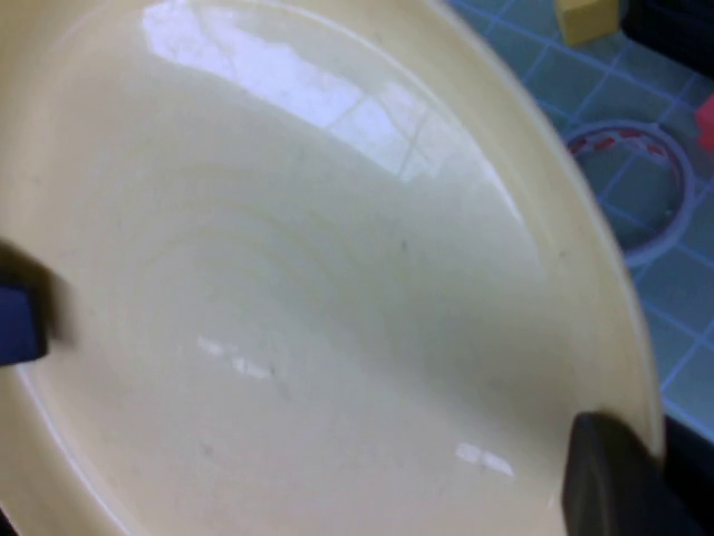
What depth would a depth sensor at the camera report for pixel 291,187?
(a) 14.4 cm (b) 8.7 cm
(a)
From this vantage point, how far off is pixel 70,193?
(a) 17.6 cm (b) 4.0 cm (c) 6.6 cm (d) 10.8 cm
(a)
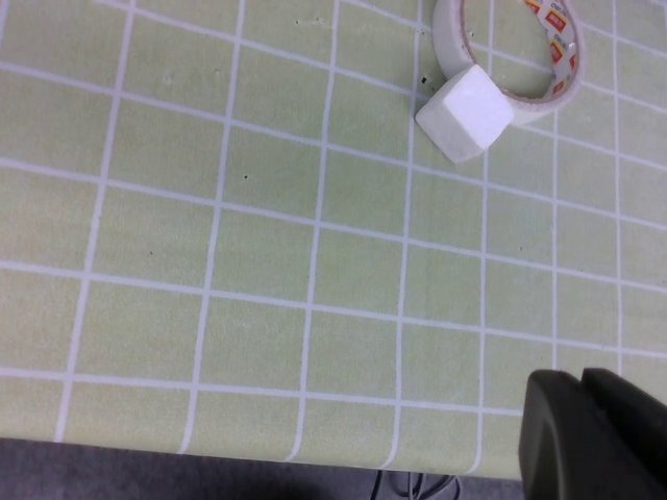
What depth would a depth sensor at the camera report for pixel 192,176?
(a) 28.7 cm (b) 65.5 cm (c) 43.4 cm
(a)
From this vantage point, how far off is pixel 523,250?
(a) 58.2 cm (b) 21.3 cm (c) 12.9 cm (d) 35.3 cm
(d)
